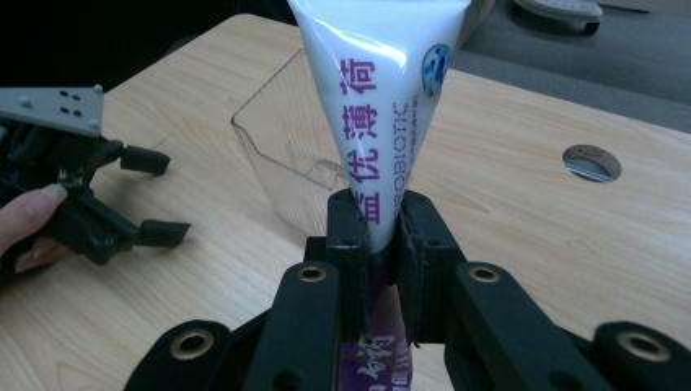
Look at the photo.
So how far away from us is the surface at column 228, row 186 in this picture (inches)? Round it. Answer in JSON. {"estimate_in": 14}
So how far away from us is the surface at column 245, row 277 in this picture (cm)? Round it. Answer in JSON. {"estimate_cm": 28}
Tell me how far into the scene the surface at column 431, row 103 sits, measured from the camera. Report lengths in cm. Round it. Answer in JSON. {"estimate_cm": 7}
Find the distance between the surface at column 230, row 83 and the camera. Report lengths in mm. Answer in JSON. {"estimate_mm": 458}
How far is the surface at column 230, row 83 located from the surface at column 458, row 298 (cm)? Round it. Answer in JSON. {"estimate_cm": 46}
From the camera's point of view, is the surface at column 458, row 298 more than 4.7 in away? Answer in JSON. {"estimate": false}
